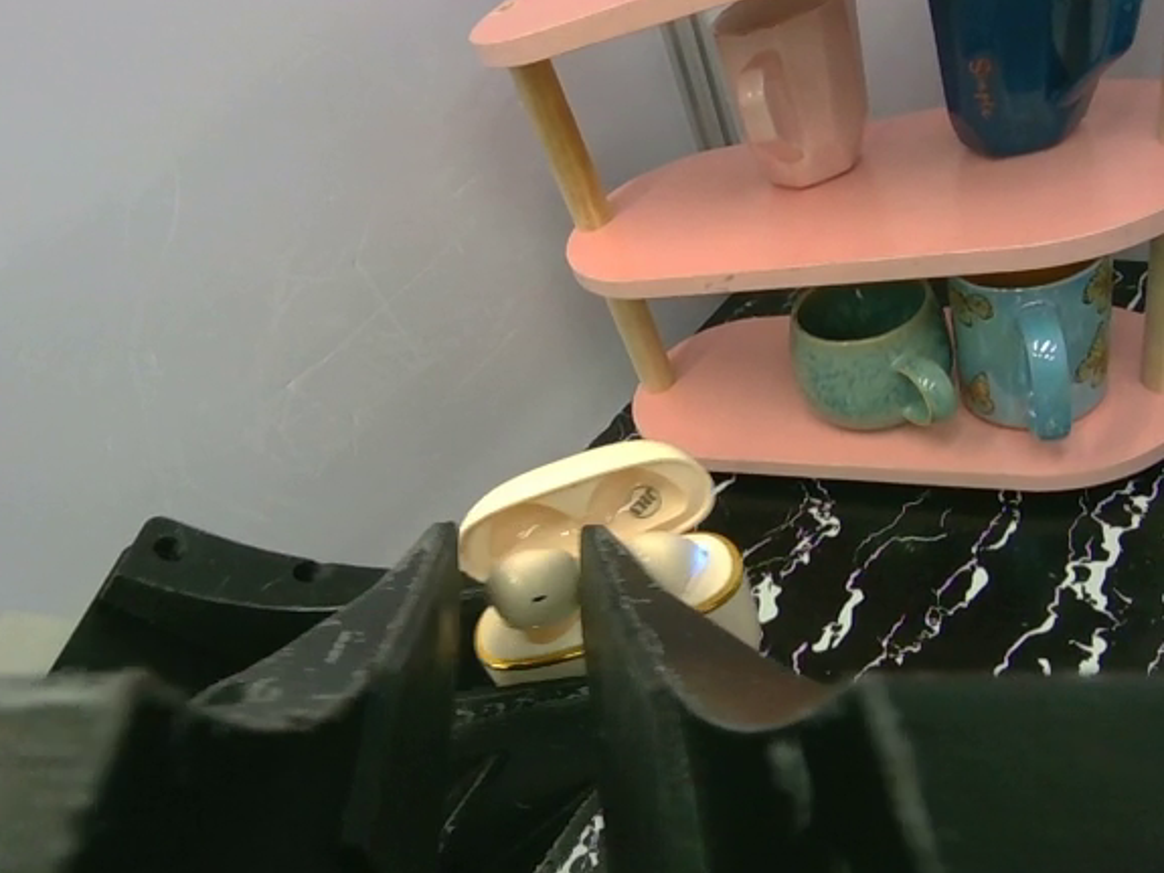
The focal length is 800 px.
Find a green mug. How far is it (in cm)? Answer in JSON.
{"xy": [869, 341], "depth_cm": 51.0}
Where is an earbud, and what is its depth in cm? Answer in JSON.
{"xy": [531, 588], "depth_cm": 14.5}
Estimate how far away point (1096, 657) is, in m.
0.424
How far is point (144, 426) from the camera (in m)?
0.529
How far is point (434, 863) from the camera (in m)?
0.103
